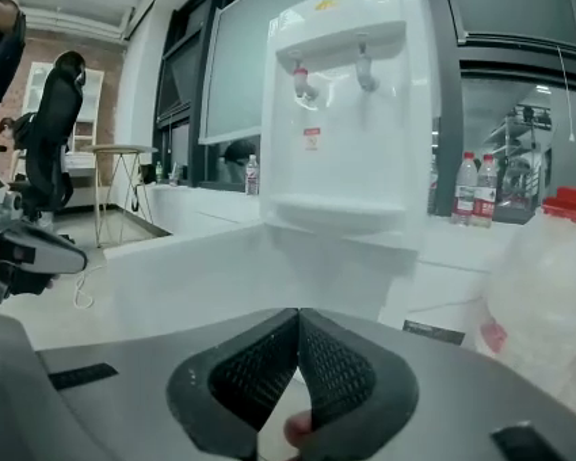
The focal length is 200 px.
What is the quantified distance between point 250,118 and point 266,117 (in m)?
1.022

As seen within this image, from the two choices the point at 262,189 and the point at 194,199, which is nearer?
the point at 262,189

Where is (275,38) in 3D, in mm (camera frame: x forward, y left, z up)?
(309, 30, 381)

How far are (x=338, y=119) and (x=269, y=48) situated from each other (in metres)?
0.222

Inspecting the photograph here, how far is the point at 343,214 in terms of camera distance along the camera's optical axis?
0.290 metres

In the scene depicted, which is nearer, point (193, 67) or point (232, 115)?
point (232, 115)

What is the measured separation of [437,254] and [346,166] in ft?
1.250

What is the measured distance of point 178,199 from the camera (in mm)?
1237

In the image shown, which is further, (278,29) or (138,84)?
(138,84)

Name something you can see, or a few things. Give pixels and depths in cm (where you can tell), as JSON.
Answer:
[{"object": "door", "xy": [203, 255]}, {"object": "dispenser", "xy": [344, 101], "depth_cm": 30.0}]

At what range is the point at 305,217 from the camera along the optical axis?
33.4 cm

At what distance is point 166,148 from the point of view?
2.013 meters

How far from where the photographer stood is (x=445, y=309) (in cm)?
47.7

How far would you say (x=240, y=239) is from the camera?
381 mm

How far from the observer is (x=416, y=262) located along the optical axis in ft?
0.975

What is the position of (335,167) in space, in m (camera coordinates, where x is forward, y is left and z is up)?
(0.332, -0.081, 0.107)

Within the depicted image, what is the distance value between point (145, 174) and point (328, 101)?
87.69 inches

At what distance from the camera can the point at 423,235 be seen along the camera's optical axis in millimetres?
252
